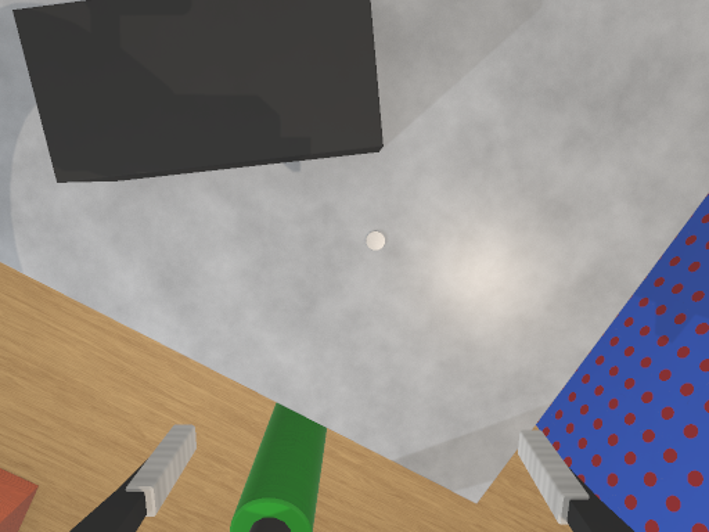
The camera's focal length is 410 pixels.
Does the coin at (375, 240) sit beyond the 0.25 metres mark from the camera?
Yes
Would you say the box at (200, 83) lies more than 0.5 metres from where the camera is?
No
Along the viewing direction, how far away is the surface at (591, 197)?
About 0.380 metres
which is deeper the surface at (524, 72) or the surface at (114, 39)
The surface at (524, 72)
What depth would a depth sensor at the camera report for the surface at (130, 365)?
About 1.200 metres
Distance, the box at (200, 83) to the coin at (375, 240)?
About 0.194 metres
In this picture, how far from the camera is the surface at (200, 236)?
About 0.395 metres
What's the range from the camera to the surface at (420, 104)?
About 0.365 metres
